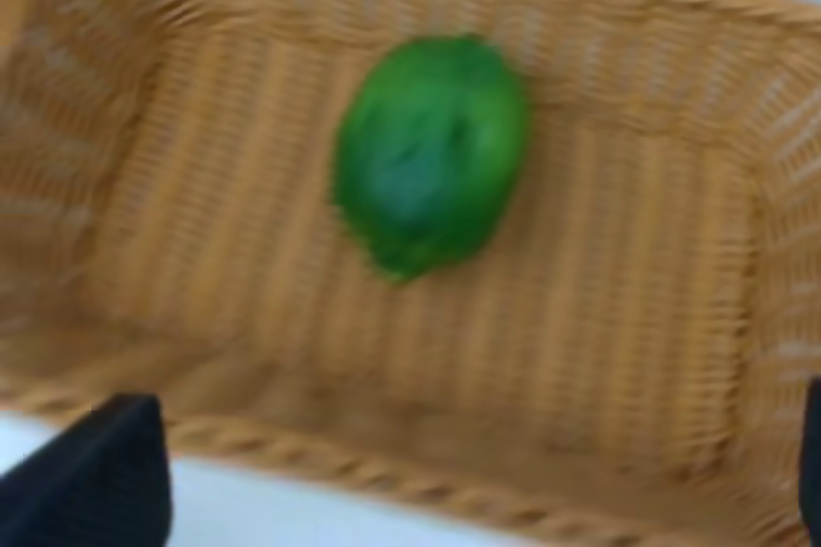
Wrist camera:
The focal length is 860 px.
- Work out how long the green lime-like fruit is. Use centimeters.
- In the real world, the longest dimension of the green lime-like fruit is about 8.3 cm.
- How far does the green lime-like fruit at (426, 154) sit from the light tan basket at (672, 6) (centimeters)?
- From the light tan basket to the green lime-like fruit it is 10.6 cm.
